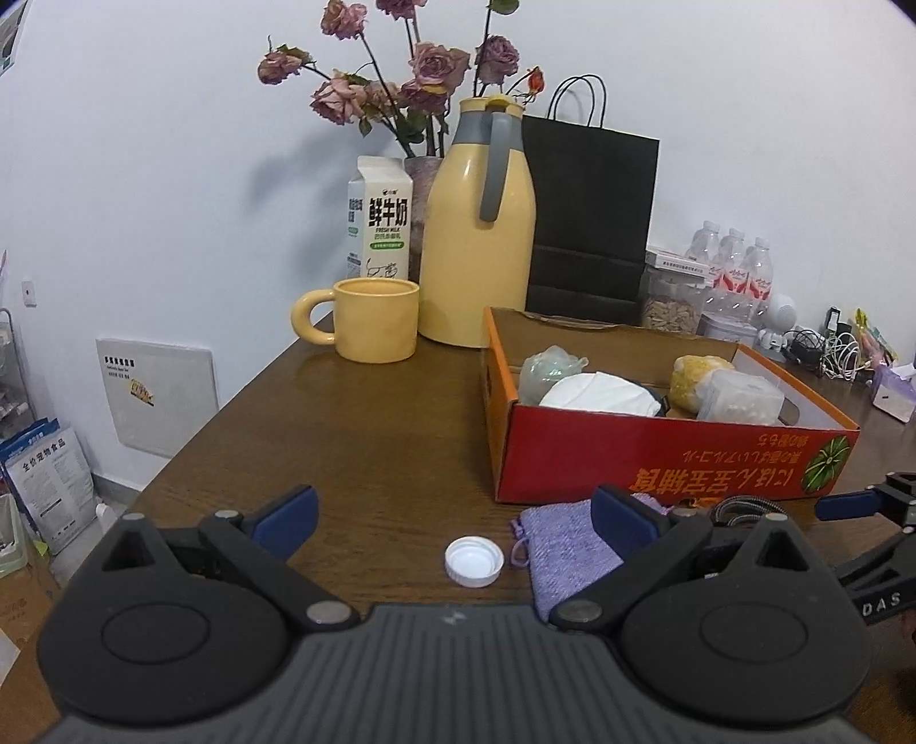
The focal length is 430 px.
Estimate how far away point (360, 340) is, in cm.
44.5
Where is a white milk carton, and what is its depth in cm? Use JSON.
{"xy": [379, 192], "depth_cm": 53.2}
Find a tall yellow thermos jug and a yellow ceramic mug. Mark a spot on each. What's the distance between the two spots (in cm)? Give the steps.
Tall yellow thermos jug: at (478, 236), depth: about 46.7 cm
Yellow ceramic mug: at (373, 311), depth: about 43.1 cm
Offset in the image plane: about 14.4 cm
Depth offset = 46.7 - 43.1 = 3.6 cm
Distance = sqrt(offset in the image plane^2 + depth offset^2) = sqrt(14.4^2 + 3.6^2) = 14.8 cm
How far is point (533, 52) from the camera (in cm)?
57.2
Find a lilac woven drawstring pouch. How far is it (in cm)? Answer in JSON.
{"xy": [567, 556], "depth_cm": 21.2}
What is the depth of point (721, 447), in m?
0.241
